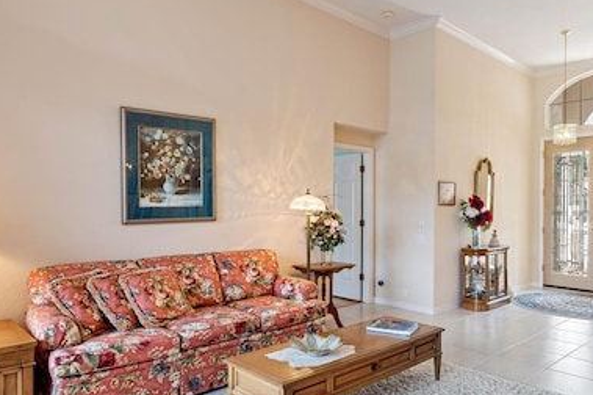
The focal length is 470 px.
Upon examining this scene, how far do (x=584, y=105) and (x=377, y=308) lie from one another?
476 centimetres

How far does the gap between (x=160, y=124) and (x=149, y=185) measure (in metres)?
0.55

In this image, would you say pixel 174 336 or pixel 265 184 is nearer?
pixel 174 336

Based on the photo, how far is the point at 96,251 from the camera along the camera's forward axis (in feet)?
13.1

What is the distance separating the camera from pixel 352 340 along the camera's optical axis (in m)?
3.15

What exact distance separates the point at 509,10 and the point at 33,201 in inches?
211

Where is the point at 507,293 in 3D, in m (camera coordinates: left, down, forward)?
(-3.11, 1.41, 6.56)

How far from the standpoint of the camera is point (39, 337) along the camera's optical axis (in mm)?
3034

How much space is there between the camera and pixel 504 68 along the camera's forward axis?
23.4 ft

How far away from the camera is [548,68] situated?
756 cm

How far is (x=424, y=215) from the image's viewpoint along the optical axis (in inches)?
232

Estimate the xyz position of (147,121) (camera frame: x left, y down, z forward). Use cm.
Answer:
(127, -65, 424)

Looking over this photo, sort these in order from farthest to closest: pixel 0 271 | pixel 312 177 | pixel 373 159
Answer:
1. pixel 373 159
2. pixel 312 177
3. pixel 0 271

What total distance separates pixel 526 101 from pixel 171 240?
6.31 metres

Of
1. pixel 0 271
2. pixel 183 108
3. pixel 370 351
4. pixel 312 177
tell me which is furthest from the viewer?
pixel 312 177

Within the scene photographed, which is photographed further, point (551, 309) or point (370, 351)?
point (551, 309)

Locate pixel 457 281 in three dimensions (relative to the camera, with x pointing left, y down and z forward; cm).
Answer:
(-221, 115, 618)

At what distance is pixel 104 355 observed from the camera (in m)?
2.99

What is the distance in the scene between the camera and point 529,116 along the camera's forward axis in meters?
7.74

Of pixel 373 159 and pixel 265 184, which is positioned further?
pixel 373 159

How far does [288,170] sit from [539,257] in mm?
5063

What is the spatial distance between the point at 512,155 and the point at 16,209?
668cm

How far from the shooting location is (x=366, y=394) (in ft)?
10.7
